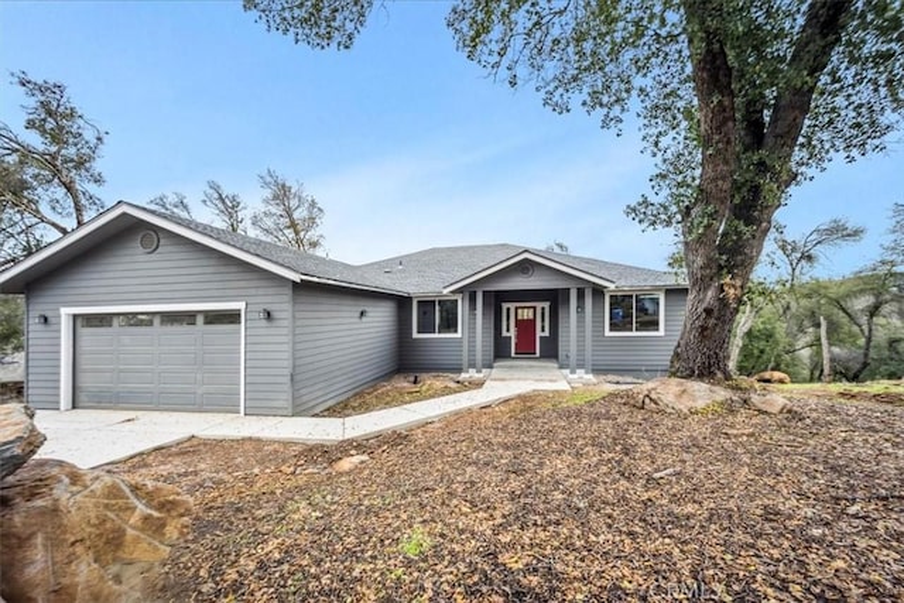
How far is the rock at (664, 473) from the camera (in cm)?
335.9
